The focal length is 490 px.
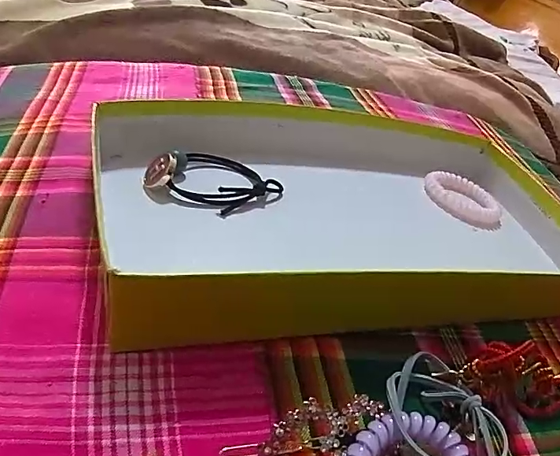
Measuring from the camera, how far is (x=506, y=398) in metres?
0.179

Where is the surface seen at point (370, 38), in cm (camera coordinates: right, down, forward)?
(22.6, -47.3, 111.2)

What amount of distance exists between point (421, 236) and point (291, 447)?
0.158m

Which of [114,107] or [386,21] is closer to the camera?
[114,107]

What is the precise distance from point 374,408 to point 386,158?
8.20 inches

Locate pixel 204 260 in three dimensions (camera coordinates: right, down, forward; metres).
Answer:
(-0.031, 0.013, 0.199)

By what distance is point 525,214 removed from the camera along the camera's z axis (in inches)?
12.37

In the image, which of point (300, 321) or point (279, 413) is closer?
point (279, 413)

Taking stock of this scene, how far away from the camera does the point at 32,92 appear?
33.3 centimetres

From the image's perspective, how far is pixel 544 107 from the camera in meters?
1.001

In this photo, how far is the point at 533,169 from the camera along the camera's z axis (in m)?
0.438

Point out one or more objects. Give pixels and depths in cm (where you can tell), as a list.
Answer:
- yellow box [358,291]: 16.7 cm
- red knot ornament [530,379]: 17.9 cm
- jewelled brooch [313,432]: 13.4 cm
- pink bracelet [464,200]
- black hair tie [215,180]

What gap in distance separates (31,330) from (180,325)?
0.179 ft

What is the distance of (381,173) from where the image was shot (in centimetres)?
31.1

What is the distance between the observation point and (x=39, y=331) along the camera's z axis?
0.152m

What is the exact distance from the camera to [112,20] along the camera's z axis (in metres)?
0.733

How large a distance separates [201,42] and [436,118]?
433 millimetres

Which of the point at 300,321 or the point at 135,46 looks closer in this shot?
the point at 300,321
